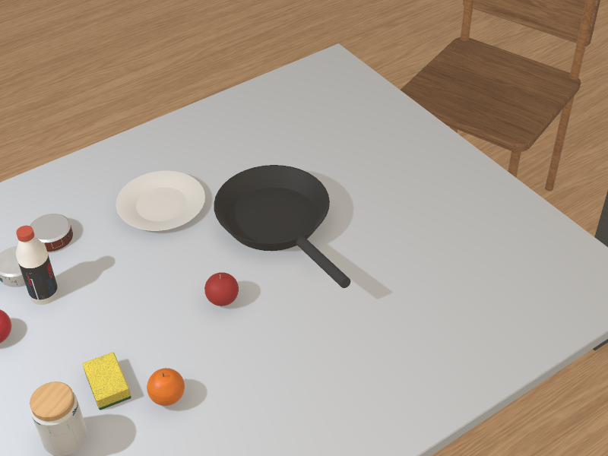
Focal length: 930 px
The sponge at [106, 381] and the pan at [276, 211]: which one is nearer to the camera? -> The sponge is in front.
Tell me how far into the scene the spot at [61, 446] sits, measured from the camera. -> About 1.53 metres.
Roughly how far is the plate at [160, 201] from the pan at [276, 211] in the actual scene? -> ~0.25 metres
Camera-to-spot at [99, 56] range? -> Maybe 3.81 metres.
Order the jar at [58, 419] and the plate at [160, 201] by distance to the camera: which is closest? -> Should be the jar.
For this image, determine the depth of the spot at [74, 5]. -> Depth: 4.10 metres.
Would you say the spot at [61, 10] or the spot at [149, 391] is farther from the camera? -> The spot at [61, 10] is the farther one.
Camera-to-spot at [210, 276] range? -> It's about 1.78 metres away.
